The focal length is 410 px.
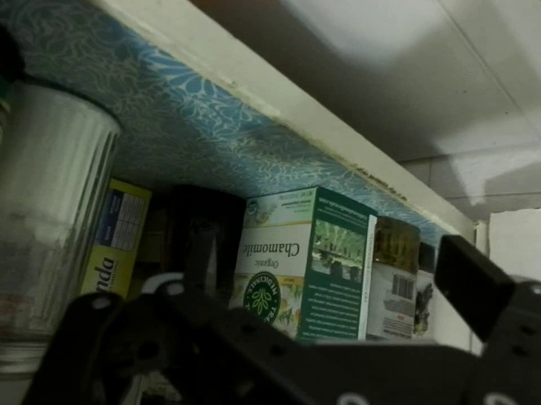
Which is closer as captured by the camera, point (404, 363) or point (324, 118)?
point (404, 363)

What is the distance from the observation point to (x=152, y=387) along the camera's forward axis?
1.059 feet

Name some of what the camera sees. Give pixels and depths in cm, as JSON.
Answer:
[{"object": "green chamomile box", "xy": [277, 253], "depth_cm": 29.9}]

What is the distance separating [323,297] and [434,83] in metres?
0.183

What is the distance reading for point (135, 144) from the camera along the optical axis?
0.264 metres

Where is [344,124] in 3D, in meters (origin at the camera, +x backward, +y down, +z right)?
(-0.240, -0.045, 0.042)

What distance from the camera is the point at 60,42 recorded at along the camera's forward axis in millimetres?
163

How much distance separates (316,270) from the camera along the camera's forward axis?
280 mm

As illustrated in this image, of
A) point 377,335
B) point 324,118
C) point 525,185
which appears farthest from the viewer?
point 525,185

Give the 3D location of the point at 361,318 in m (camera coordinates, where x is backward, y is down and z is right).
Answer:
(-0.304, 0.084, 0.066)

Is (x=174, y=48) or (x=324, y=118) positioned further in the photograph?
(x=324, y=118)

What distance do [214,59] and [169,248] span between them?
195 mm

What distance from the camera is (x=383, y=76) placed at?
12.82 inches

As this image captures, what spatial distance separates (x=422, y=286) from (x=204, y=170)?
244 mm

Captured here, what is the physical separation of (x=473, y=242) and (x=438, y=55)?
0.605 feet

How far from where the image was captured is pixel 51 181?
0.195 m

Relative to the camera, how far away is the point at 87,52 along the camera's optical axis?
0.166 m

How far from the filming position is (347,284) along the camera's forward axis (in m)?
0.296
